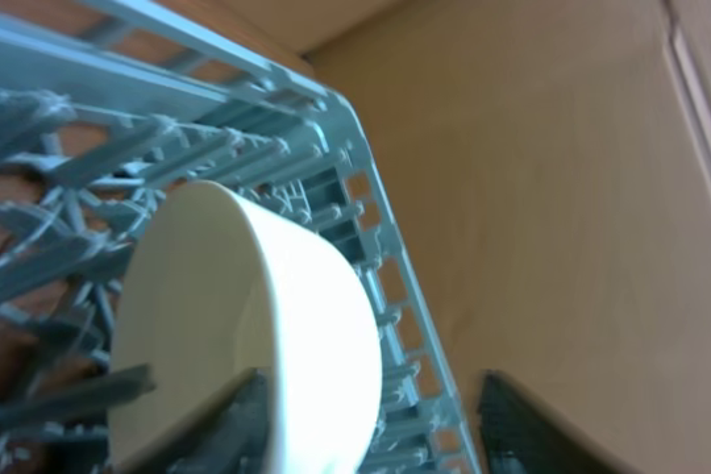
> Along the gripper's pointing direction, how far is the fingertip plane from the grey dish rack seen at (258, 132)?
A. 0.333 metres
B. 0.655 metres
A.
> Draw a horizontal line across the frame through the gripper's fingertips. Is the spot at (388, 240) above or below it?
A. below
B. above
B.
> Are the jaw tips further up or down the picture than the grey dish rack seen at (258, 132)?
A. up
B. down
B.
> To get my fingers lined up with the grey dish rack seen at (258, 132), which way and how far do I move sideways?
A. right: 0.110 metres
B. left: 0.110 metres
B.
